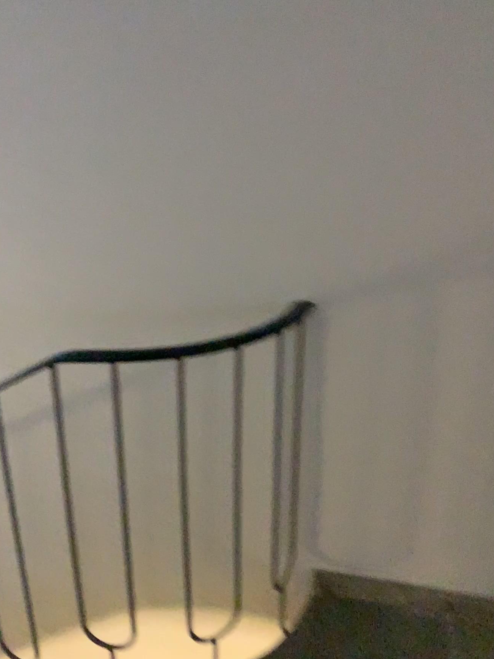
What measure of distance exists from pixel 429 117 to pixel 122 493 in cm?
108

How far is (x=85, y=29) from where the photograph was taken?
144cm

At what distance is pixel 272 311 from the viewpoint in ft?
5.20

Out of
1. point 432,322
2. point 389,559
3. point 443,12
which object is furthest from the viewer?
point 389,559

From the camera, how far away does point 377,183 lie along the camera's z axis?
141 centimetres

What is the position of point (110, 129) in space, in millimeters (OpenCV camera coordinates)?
(-342, -502, 1514)

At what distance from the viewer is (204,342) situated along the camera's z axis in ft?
5.42

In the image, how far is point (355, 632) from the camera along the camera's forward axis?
1681 mm

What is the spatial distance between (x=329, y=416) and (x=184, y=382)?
1.37 feet

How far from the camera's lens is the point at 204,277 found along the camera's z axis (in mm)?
1594

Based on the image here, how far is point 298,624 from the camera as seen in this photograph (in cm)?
174

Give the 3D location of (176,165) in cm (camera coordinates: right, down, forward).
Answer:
(-18, -41, 151)

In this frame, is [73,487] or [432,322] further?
[73,487]

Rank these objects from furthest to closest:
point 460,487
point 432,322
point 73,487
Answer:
point 73,487 → point 460,487 → point 432,322

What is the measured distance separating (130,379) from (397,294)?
0.80m

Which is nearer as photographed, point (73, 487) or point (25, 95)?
point (25, 95)

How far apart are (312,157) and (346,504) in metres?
0.96

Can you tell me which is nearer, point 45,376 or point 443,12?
point 443,12

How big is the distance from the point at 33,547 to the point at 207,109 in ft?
5.09

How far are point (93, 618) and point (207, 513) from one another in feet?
2.15

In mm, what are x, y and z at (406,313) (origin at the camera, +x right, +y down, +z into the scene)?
(395, -38, 1500)

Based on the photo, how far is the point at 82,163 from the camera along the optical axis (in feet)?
5.12

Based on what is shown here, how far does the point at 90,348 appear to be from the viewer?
68.1 inches
